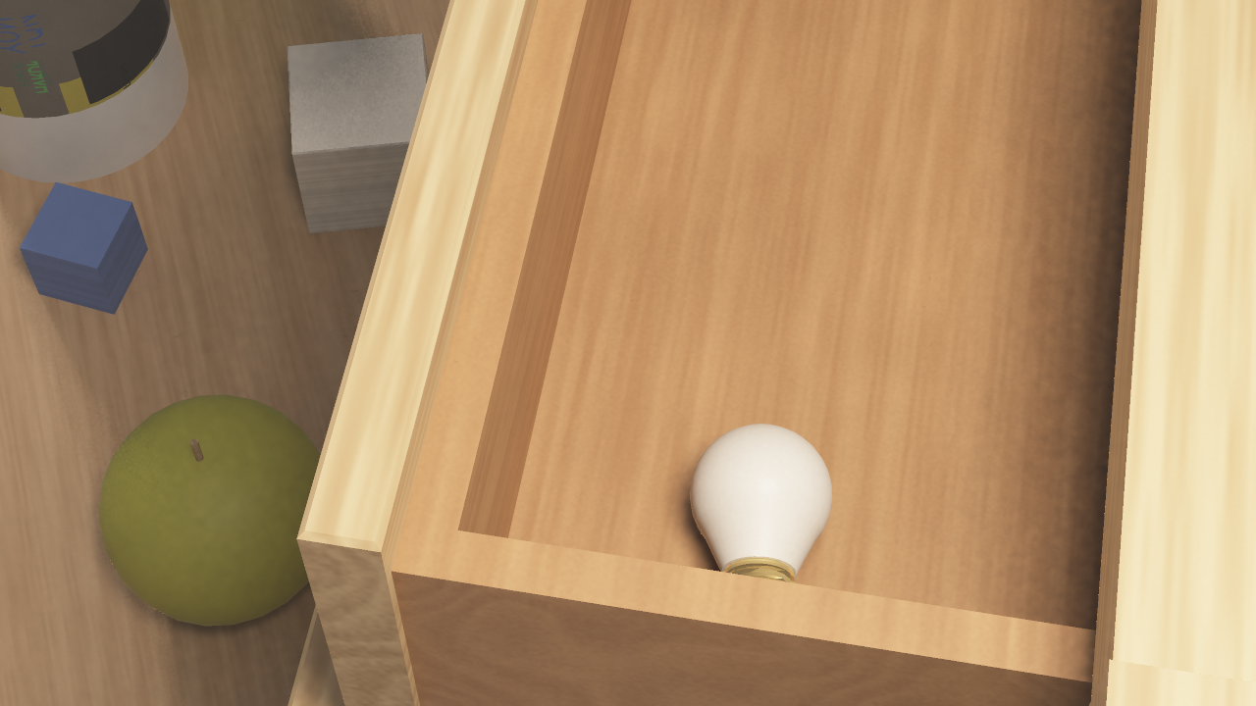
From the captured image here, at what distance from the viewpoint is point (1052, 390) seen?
389 mm

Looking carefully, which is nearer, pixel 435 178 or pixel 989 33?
pixel 435 178

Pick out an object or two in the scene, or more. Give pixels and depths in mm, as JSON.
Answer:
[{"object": "block", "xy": [84, 247], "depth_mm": 784}, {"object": "bulb", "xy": [760, 500], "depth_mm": 353}]

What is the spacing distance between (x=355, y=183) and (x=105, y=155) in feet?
0.334

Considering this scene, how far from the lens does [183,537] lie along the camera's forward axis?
2.257ft

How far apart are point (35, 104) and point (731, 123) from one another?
44.4cm

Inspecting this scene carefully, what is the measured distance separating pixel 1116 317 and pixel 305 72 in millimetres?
462

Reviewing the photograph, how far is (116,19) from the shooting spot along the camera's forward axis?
78.1cm

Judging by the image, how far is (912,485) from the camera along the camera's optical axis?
379 millimetres

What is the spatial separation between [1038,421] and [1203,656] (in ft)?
0.363

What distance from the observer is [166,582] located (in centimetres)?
69.5

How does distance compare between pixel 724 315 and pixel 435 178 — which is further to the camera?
pixel 724 315

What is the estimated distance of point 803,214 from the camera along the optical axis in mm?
409

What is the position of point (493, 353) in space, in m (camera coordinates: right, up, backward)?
(-0.020, 0.000, -0.336)

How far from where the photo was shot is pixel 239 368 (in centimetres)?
79.3

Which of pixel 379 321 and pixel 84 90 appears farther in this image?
pixel 84 90

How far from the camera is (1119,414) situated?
307mm

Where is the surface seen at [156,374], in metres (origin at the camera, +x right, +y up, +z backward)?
(-0.168, -0.008, -0.792)
